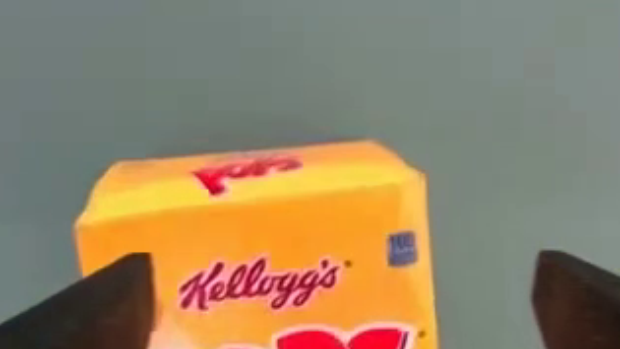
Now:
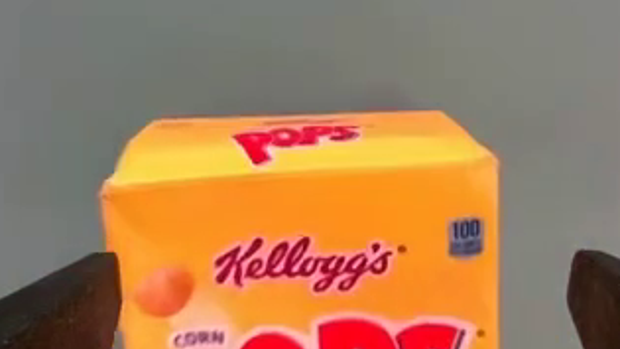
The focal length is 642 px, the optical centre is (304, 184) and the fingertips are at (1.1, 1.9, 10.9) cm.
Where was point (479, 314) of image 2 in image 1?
[419, 316]
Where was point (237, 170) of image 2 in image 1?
[196, 202]
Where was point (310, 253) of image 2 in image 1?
[266, 273]
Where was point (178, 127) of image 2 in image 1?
[140, 167]
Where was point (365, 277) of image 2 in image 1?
[316, 291]
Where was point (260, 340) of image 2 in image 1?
out of view
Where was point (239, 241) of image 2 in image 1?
[201, 267]
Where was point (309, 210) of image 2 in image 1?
[263, 234]
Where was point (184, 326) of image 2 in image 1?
out of view
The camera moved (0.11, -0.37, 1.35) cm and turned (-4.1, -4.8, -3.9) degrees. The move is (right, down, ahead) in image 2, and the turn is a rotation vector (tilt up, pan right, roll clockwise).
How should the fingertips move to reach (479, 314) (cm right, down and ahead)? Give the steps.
Match in image 1: (419, 316)
Lens distortion: small
With the camera's turn undone = (419, 316) rotated by (4.1, 4.8, 3.9) degrees = (466, 280)
Shift in y = 280 - 314 = -34 px
Pixels from centre = 280 - 184 = 96 px
Depth = (focal length * move down - pixels from centre * move ahead) / shift = (642 * (-0.37) - 96 * 1.35) / (-34) = (-237.54 - 129.6) / (-34) = -367.14 / (-34) = 10.8 cm
Right of the camera = (x - centre x) * depth / focal length = (479 - 304) * 10.8 / 642 = 2.9 cm
Down from the camera = (y - centre y) * depth / focal length = (314 - 184) * 10.8 / 642 = 2.2 cm
From the fingertips = (right, down, depth) - fingertips = (2.9, 2.2, 10.8) - (1.1, 1.9, 10.9) = (1.8, 0.3, -0.1) cm
Between the fingers? yes
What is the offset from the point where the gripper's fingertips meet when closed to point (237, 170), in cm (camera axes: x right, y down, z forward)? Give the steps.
Match in image 1: (196, 202)
Lens distortion: small
With the camera's turn undone = (196, 202) rotated by (4.1, 4.8, 3.9) degrees = (251, 151)
Shift in y = 151 - 170 = -19 px
Pixels from centre = 151 - 184 = -33 px
Depth = (focal length * move down - pixels from centre * move ahead) / shift = (642 * (-0.37) - (-33) * 1.35) / (-19) = (-237.54 - (-44.55)) / (-19) = -192.99 / (-19) = 10.2 cm
Right of the camera = (x - centre x) * depth / focal length = (237 - 304) * 10.2 / 642 = -1.1 cm
Down from the camera = (y - centre y) * depth / focal length = (170 - 184) * 10.2 / 642 = -0.2 cm
From the fingertips = (right, down, depth) - fingertips = (-1.1, -0.2, 10.2) - (1.1, 1.9, 10.9) = (-2.2, -2.1, -0.7) cm
Between the fingers? no
